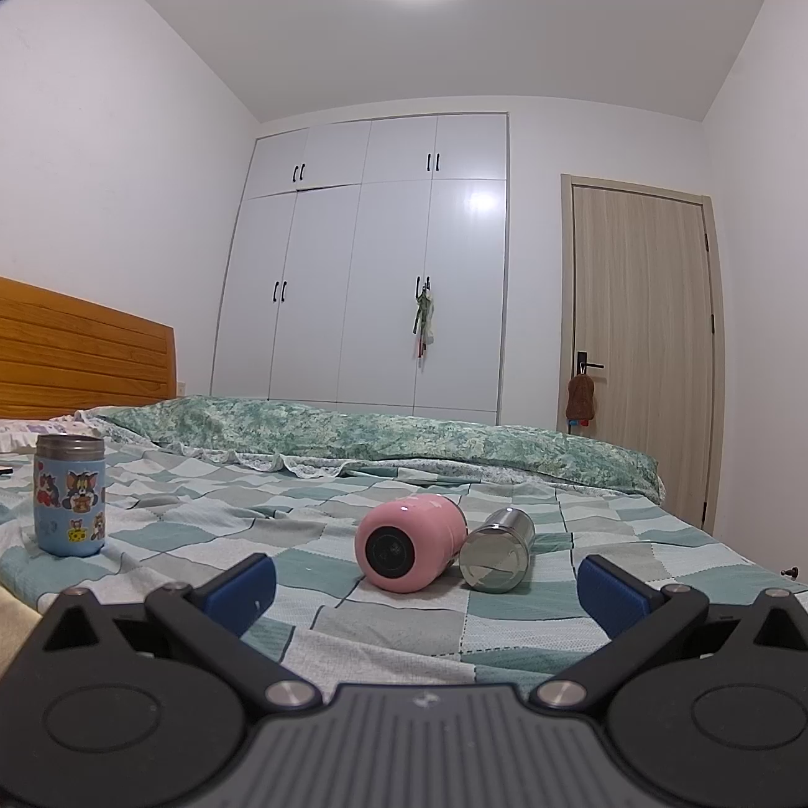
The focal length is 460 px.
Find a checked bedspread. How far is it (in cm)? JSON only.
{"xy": [365, 626], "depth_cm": 27.8}
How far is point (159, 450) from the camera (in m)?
1.11
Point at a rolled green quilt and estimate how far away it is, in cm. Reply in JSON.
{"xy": [397, 437], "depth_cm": 122.2}
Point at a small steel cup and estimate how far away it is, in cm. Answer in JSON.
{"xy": [497, 550], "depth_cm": 40.4}
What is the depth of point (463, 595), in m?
0.39
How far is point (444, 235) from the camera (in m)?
2.37
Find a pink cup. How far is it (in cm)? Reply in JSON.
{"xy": [412, 541], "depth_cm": 37.8}
